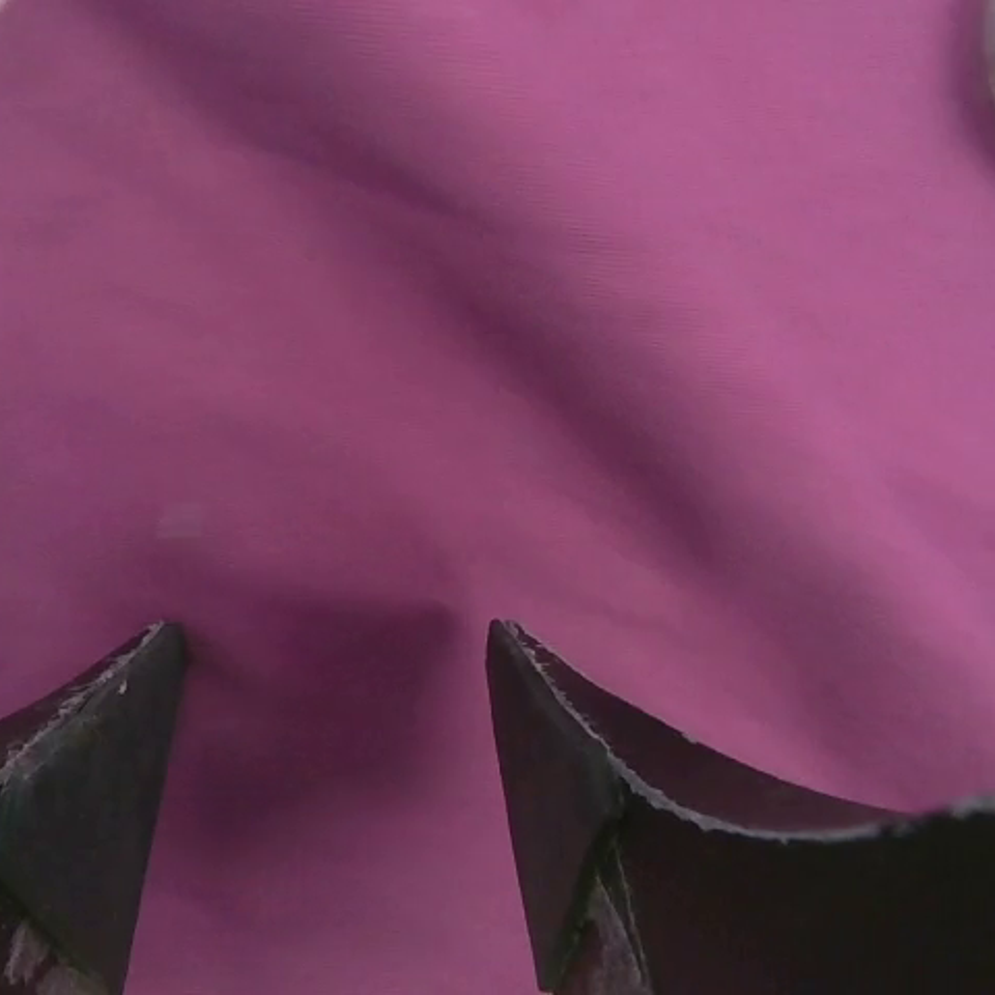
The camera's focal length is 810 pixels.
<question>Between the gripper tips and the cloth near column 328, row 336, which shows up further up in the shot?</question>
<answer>the cloth near column 328, row 336</answer>
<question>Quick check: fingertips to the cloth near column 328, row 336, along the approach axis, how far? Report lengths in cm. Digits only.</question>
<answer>4.5</answer>
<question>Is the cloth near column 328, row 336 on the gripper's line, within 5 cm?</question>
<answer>yes</answer>
